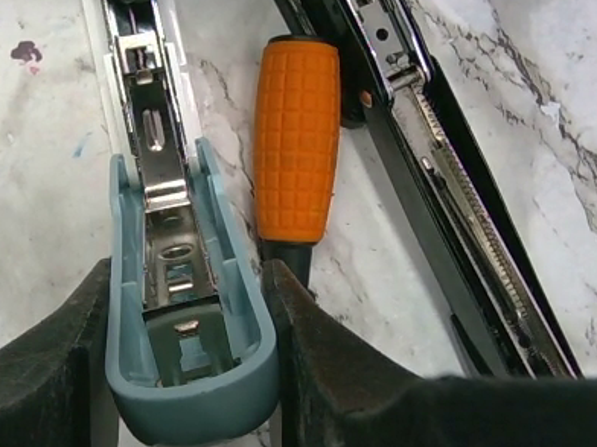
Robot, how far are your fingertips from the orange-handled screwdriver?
0.060 m
